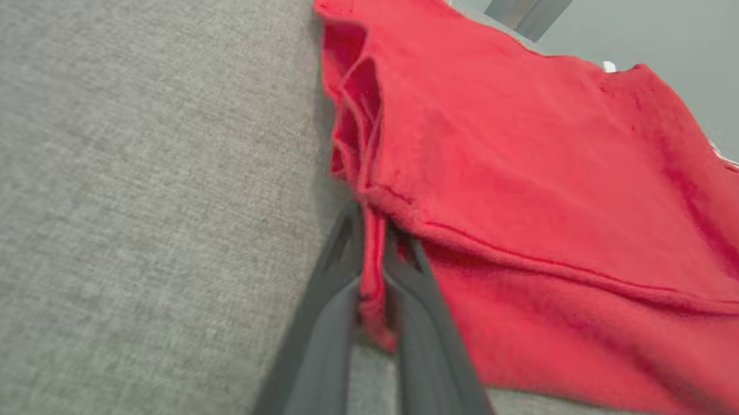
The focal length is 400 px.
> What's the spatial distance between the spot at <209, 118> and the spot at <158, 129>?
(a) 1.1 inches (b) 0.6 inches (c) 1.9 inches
b
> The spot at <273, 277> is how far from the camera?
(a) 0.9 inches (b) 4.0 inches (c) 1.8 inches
b
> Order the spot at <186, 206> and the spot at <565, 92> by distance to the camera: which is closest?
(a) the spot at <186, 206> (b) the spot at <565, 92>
a
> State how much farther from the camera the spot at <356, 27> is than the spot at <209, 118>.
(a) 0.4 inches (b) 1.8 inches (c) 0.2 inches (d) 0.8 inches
b
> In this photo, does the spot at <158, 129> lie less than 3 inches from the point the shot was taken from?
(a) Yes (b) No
b
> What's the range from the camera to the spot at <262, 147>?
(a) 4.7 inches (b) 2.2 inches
a
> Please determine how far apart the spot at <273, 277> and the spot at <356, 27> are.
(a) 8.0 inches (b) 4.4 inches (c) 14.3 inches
b
